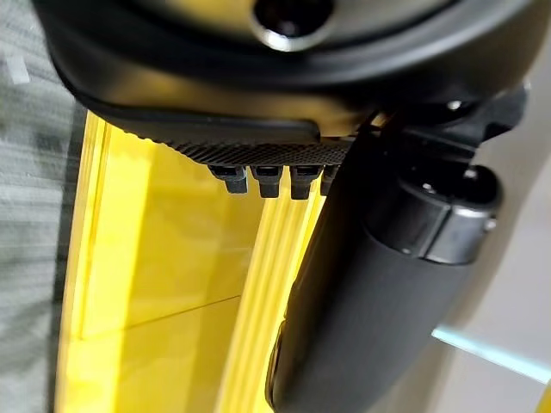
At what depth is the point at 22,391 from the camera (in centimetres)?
54.3

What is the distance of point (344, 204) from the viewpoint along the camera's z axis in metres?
0.072

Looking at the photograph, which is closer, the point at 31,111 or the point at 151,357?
the point at 31,111

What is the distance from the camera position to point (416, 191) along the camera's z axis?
60 millimetres

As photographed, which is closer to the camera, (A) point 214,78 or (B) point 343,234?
(A) point 214,78

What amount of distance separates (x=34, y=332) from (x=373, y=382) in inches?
30.01

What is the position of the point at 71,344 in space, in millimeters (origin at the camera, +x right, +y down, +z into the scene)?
(-398, 239, 468)

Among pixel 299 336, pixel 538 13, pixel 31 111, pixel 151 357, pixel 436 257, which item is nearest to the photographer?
pixel 538 13

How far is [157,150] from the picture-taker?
50.0cm

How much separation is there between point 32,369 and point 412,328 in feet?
2.722

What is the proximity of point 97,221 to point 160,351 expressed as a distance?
374 millimetres

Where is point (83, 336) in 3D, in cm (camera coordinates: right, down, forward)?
(-38.5, 23.0, 48.2)

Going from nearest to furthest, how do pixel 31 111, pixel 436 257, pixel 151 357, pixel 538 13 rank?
pixel 538 13
pixel 436 257
pixel 31 111
pixel 151 357

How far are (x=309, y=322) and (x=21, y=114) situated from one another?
2.116 feet

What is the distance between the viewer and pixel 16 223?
48.2cm

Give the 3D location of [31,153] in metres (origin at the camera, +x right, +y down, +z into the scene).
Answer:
(-0.481, -0.114, 0.476)

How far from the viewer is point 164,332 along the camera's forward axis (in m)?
0.631

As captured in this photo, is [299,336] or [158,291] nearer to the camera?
[299,336]

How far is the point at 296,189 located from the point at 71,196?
0.590 meters

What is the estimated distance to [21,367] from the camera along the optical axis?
53.5 cm

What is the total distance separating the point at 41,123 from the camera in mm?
479

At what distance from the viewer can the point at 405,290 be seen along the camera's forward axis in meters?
0.068

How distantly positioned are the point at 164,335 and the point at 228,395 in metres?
0.428
